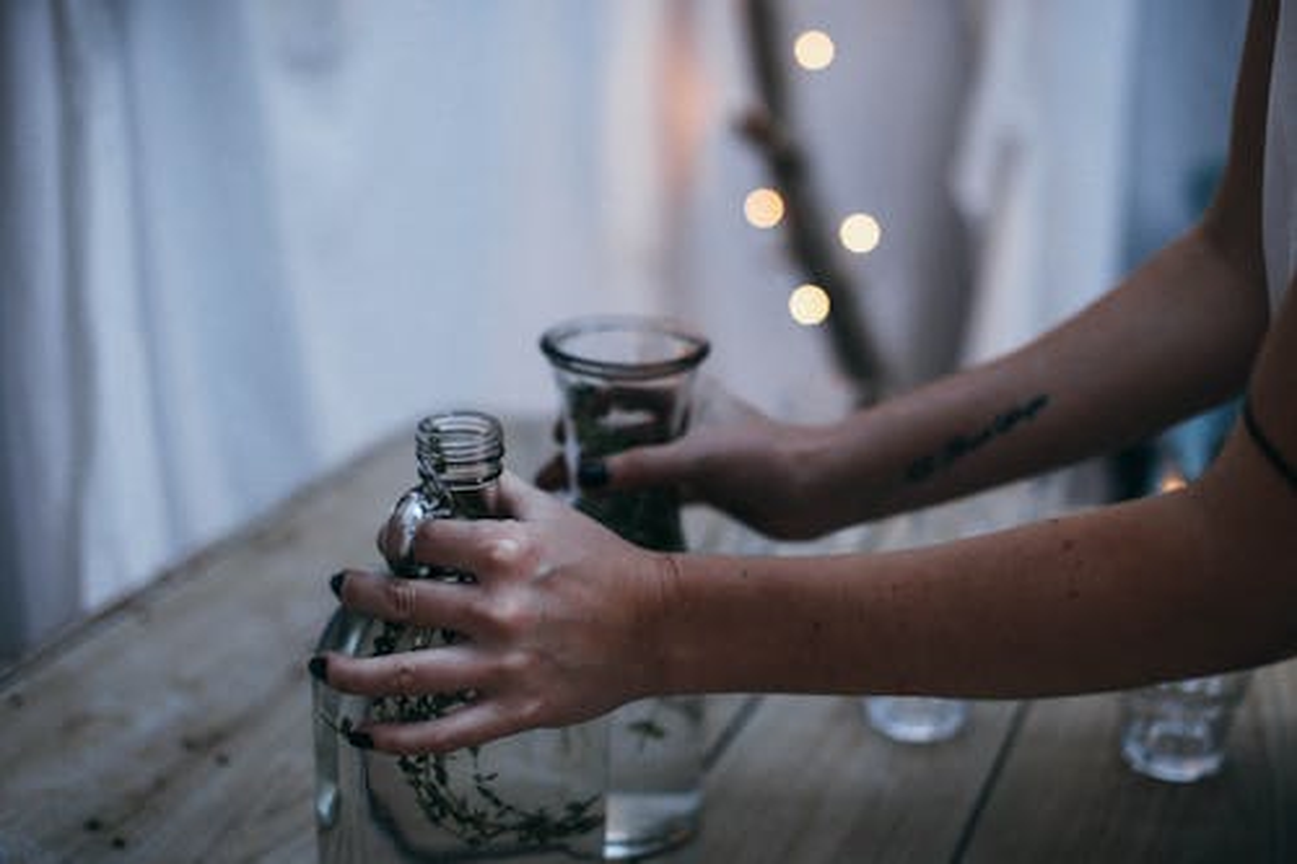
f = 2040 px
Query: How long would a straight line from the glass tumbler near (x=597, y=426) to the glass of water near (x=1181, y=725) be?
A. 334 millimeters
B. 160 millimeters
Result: A.
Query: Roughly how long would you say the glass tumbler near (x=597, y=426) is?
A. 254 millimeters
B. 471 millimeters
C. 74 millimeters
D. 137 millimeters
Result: A.
